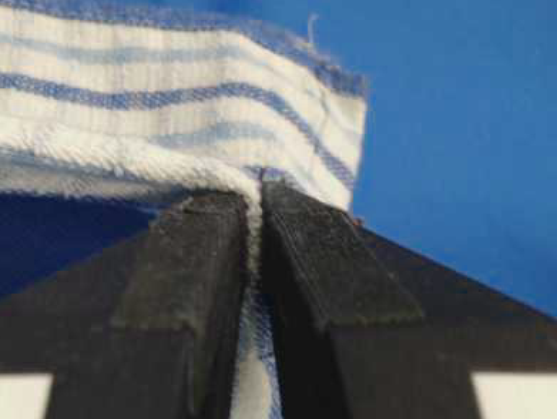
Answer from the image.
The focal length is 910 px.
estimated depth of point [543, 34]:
11.3 inches
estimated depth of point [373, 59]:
10.4 inches
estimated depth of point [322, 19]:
10.3 inches
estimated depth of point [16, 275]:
8.5 inches
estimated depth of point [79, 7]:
9.2 inches
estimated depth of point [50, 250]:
8.6 inches
